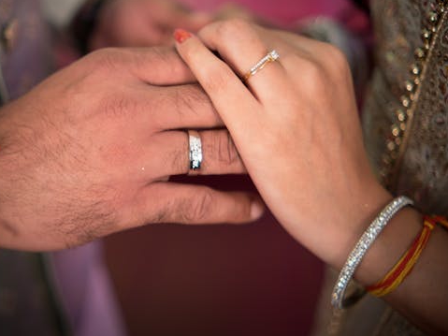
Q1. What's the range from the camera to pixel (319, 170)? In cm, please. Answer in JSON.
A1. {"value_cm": 24.2}

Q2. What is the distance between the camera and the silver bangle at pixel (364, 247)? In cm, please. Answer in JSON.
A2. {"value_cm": 23.9}

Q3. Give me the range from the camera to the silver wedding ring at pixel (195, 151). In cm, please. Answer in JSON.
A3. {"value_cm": 25.6}

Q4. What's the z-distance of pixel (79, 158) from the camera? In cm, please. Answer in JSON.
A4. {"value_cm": 24.8}

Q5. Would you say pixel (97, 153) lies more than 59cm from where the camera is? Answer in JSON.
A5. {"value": false}

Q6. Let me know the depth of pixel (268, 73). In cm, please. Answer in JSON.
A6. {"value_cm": 24.0}

